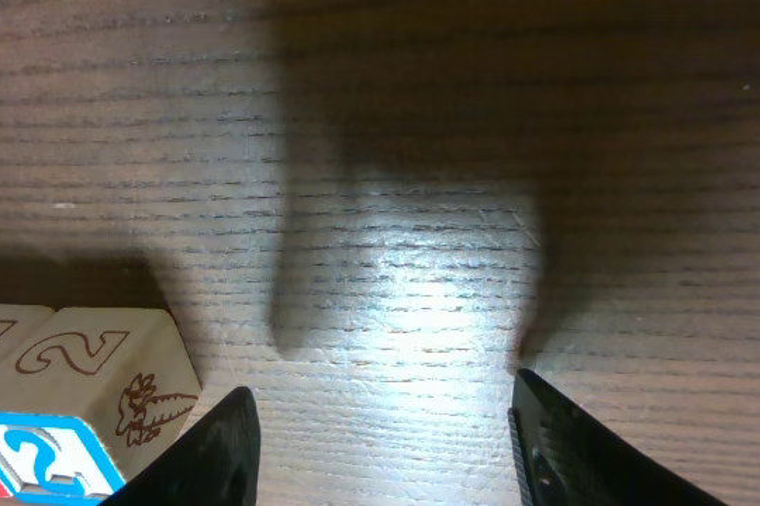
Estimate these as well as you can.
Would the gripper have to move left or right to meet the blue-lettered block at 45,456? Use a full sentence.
To reach the blue-lettered block at 45,456, the hand has to go left.
